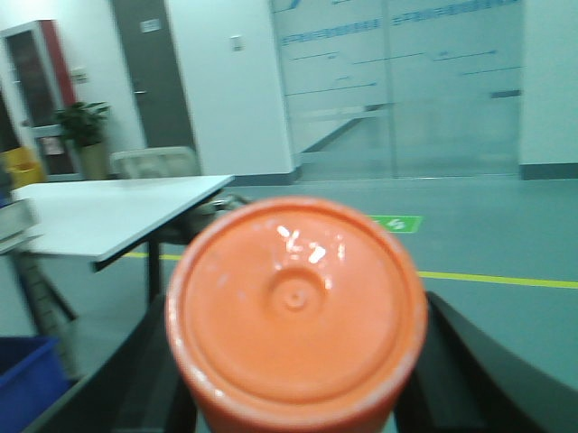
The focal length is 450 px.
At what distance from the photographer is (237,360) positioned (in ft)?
0.259

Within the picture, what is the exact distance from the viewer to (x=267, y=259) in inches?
3.60

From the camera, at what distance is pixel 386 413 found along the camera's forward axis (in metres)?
0.078

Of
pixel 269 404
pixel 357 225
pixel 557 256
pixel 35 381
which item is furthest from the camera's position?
pixel 557 256

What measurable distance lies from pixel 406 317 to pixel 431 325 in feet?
0.045

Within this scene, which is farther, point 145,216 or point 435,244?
point 435,244

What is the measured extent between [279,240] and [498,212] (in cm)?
293.6

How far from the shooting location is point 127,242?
1.203m

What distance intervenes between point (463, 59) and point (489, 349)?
3.300 meters

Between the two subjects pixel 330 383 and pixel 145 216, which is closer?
pixel 330 383

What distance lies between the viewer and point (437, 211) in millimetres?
2855

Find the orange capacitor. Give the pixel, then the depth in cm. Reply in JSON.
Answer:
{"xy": [295, 310], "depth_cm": 8.5}

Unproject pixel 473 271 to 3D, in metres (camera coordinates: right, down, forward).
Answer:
(0.901, 0.337, 2.150)

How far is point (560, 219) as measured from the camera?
8.353ft

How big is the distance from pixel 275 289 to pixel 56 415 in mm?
42

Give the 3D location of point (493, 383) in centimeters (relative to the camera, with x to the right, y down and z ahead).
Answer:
(3.3, 2.9, 7.1)

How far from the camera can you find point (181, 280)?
9.0 centimetres

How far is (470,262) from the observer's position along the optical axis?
2.219 m
